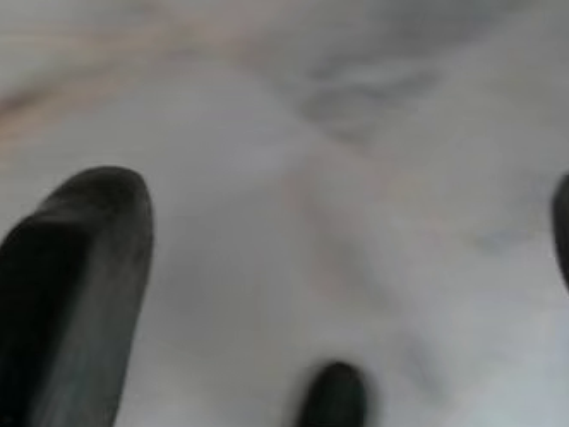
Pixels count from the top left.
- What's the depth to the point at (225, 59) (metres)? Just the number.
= 0.757
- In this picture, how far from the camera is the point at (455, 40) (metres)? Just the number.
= 0.764
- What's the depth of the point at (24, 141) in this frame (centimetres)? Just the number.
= 75.2
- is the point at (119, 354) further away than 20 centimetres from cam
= no
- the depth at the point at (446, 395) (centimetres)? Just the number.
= 64.8
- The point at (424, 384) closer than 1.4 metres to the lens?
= yes
